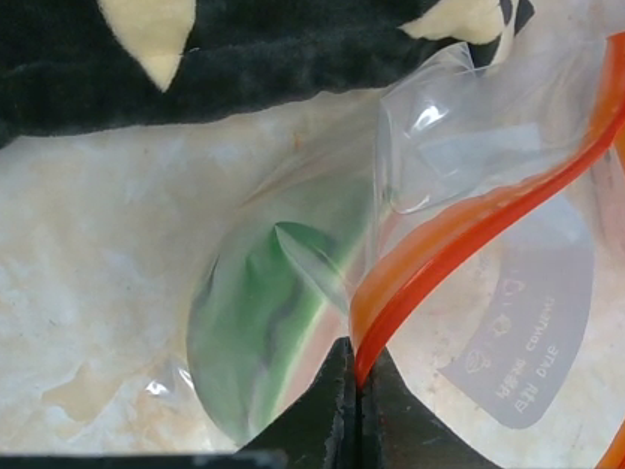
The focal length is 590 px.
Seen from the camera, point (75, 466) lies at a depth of 3.5 cm.
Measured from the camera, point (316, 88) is 31.5 cm away.
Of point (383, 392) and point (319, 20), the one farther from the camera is point (319, 20).
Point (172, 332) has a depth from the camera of 34.9 cm.
